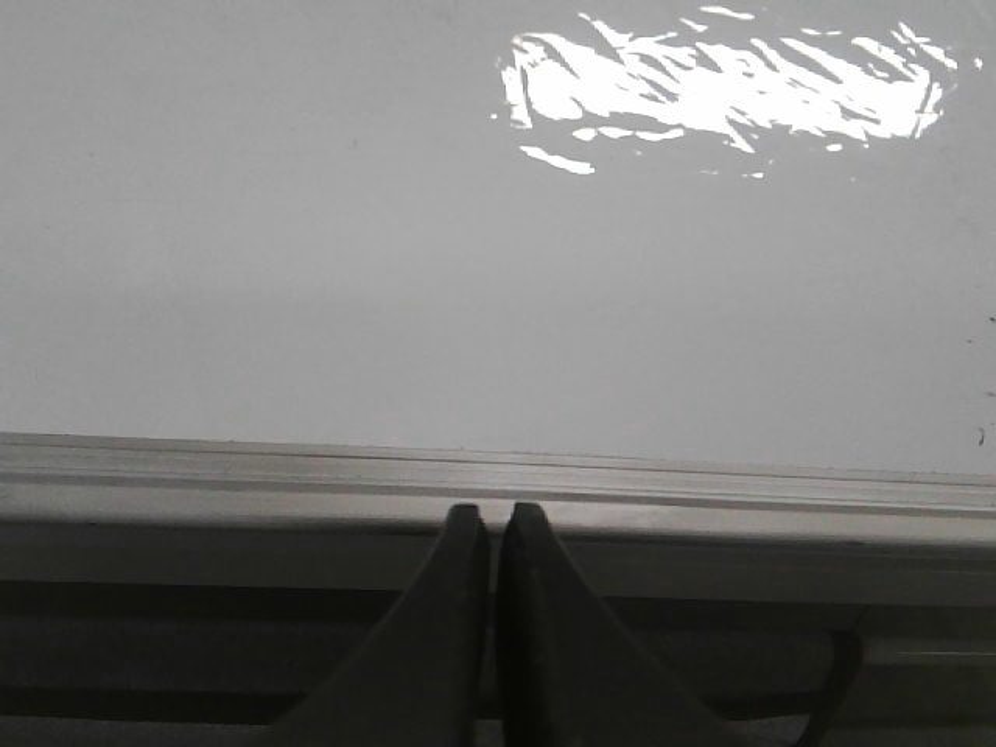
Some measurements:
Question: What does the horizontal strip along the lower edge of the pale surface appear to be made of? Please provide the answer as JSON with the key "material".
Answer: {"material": "metal"}

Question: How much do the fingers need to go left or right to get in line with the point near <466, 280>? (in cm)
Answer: left: 0.6 centimeters

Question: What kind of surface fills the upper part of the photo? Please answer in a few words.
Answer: A glossy, pale grey or white surface

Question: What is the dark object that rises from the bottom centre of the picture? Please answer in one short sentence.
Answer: It is the pair of dark fingers of a gripper.

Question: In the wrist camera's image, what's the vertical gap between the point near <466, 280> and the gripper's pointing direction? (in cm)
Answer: up: 2.1 centimeters

